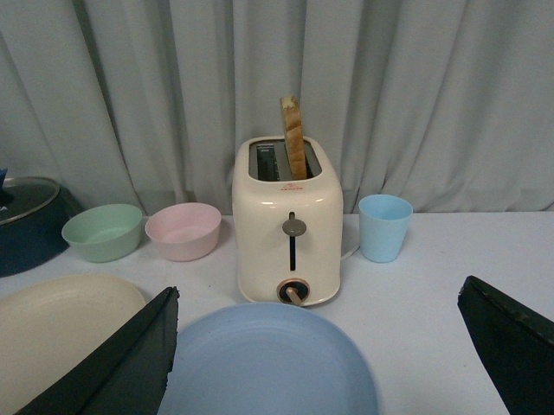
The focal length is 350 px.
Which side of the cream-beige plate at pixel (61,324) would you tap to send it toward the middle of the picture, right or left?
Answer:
Left
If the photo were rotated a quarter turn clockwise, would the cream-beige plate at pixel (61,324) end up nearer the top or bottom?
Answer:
Top
